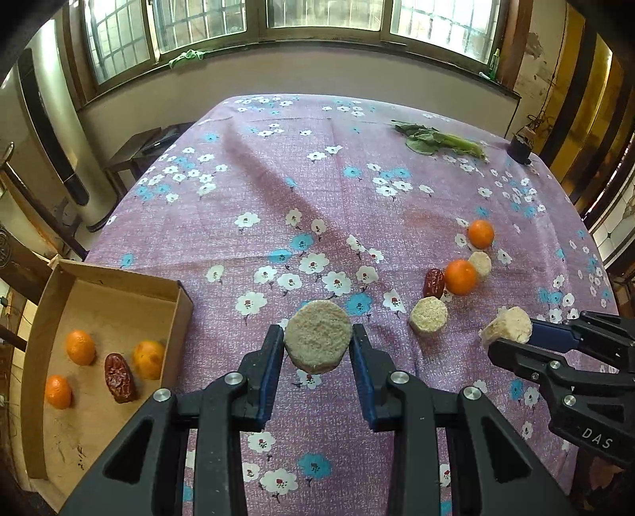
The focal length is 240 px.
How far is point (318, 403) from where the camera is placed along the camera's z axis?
0.533ft

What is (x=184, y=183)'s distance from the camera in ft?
0.974

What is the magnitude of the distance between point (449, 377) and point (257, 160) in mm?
316

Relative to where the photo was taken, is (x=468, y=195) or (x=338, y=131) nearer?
(x=468, y=195)

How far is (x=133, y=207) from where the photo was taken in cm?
26.4

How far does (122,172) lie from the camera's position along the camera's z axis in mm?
1038

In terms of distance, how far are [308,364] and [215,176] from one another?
30.0cm

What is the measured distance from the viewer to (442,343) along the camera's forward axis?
18.5cm

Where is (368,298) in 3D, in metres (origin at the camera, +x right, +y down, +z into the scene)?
(0.045, 0.027, 0.209)

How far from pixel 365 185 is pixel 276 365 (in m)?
0.254

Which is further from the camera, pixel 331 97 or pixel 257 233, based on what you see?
pixel 331 97

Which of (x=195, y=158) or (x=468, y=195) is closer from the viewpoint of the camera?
(x=468, y=195)

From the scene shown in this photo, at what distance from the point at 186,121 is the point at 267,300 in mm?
1422

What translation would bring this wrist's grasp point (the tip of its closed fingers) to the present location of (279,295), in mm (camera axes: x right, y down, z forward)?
(-32, -11, 78)

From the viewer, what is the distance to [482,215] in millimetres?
275

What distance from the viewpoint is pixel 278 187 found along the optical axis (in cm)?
25.8

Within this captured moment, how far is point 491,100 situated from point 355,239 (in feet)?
4.375

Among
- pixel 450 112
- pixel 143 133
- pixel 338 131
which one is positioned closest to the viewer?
pixel 338 131

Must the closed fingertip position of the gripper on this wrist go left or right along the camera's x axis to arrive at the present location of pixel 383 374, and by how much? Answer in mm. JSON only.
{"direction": "right", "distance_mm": 25}

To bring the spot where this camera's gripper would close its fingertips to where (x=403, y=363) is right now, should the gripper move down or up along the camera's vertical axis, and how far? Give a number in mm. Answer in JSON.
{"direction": "down", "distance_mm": 36}

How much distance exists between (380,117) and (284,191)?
324 millimetres

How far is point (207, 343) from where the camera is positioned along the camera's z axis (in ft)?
0.604

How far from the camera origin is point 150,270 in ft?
0.721

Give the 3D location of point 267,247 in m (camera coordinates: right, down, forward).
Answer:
(-0.049, -0.020, 0.239)

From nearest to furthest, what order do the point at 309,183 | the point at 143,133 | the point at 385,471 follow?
the point at 385,471
the point at 309,183
the point at 143,133

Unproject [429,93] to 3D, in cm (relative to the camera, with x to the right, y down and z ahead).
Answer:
(53.7, -82.9, 85.4)

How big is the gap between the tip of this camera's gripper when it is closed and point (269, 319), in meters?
0.078
